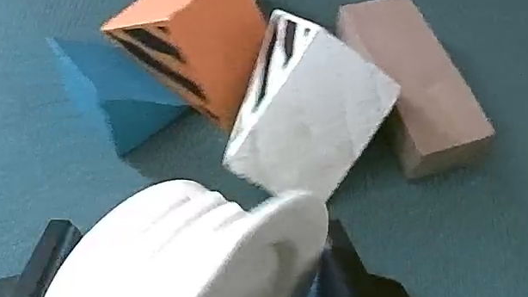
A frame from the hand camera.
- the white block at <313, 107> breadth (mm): 35
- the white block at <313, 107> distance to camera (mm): 133
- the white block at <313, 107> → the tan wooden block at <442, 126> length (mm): 41
